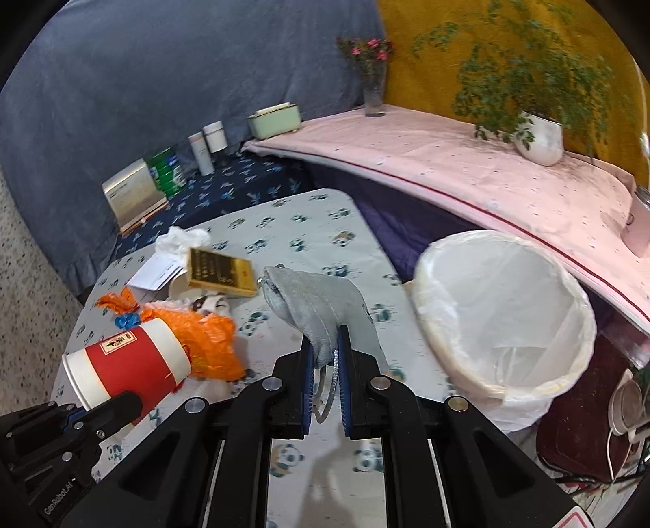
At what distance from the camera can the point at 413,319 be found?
255mm

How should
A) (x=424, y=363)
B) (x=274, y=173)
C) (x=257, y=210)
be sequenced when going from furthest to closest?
(x=274, y=173) > (x=257, y=210) > (x=424, y=363)

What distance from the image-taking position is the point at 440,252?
304 mm

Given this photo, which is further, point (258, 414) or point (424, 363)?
point (424, 363)

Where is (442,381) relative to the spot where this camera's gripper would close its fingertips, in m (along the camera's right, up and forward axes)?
(0.105, -0.063, 0.070)

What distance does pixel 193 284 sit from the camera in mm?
260

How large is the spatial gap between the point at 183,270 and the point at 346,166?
0.417m

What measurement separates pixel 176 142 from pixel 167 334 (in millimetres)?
1004

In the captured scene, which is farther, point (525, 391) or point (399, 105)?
point (399, 105)

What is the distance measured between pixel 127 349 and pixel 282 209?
0.406 metres

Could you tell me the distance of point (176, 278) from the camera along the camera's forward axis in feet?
0.917

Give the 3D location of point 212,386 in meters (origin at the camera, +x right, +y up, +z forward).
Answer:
(-0.124, -0.123, 0.233)

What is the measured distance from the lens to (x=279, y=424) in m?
0.066

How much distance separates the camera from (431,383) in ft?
0.655

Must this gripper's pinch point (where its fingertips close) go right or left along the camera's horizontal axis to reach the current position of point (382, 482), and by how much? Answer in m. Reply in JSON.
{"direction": "right", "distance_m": 0.043}

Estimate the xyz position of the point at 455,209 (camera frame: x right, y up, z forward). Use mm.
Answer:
(215, 106, 375)

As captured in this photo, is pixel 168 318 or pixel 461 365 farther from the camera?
pixel 168 318

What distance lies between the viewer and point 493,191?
352 millimetres

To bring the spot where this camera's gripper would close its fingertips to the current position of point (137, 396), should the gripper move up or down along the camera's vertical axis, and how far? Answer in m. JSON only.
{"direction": "down", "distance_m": 0.040}

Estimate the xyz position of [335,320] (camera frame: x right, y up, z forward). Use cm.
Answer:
(0.4, -2.3, 12.3)

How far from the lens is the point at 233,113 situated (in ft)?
2.833

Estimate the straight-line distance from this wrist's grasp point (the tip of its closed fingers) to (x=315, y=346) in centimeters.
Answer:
2.3

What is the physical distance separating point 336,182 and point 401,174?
0.421 meters

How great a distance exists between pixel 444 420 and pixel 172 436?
0.082 metres

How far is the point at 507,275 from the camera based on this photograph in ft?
1.086

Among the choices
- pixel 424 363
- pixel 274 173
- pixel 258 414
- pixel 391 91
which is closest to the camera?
pixel 258 414

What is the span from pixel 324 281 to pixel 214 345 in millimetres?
143
